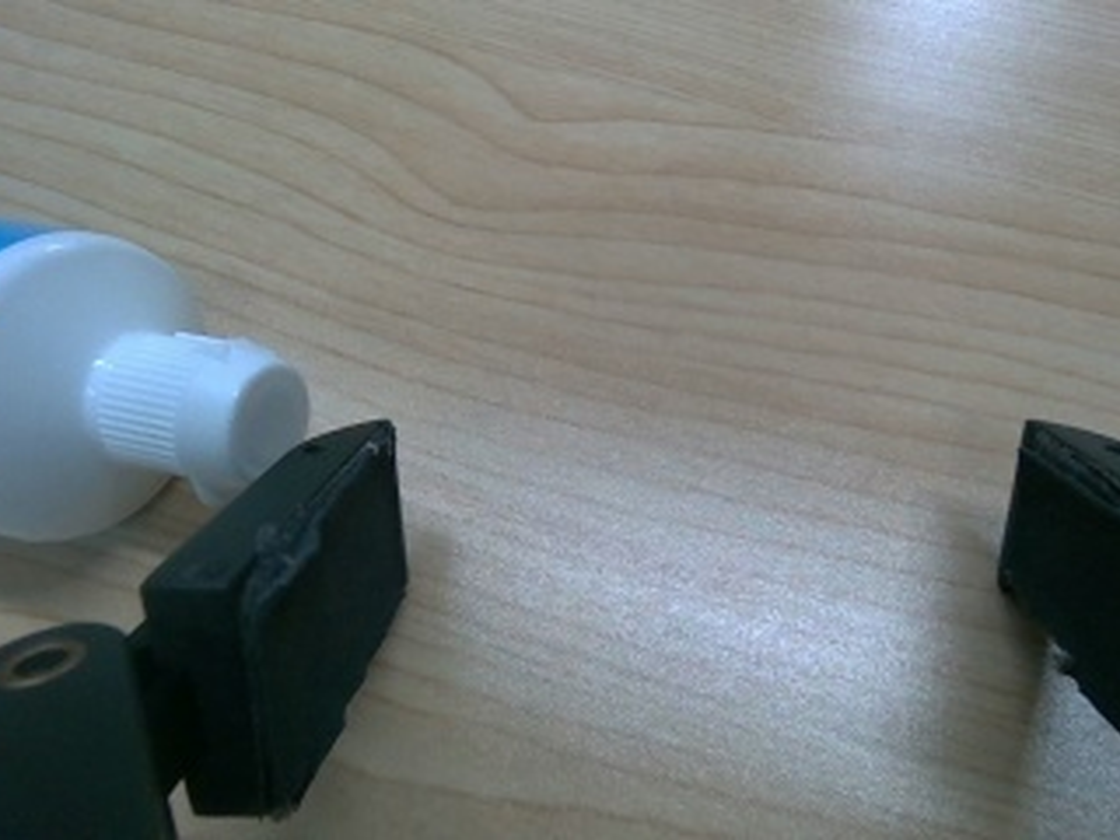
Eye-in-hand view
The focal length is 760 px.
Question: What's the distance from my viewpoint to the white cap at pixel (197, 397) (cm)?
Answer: 8.3 cm.

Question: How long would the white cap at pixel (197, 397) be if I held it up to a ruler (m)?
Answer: 0.023 m.

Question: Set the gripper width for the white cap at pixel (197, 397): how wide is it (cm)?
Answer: 1.6 cm.

